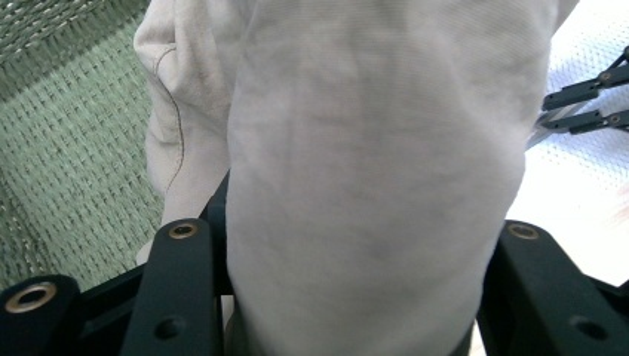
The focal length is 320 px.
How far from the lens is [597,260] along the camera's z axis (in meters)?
0.296

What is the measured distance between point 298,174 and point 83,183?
1.137ft

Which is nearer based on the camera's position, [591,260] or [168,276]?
[168,276]

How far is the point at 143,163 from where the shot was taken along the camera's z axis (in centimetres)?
31.8

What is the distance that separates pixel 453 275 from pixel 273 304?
1.40 inches

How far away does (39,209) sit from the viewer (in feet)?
1.040

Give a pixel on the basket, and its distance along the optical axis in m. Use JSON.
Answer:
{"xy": [67, 149], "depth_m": 0.325}

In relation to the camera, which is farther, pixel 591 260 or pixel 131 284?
pixel 591 260

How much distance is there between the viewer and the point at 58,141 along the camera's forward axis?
1.070ft

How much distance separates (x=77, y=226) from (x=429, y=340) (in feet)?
1.172

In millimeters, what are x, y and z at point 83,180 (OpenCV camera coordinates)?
(-231, 2, 320)

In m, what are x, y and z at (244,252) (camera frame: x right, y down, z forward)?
(-0.015, 0.016, 0.069)

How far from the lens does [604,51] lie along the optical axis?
32.3 centimetres

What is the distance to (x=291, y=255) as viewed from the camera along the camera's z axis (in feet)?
0.203

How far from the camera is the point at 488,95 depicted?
57mm

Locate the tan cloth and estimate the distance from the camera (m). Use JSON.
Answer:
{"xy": [371, 184], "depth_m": 0.056}

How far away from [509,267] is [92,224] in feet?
1.174

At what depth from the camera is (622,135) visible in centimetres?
31.1

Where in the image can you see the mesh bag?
(586, 178)

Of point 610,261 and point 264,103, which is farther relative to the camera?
point 610,261
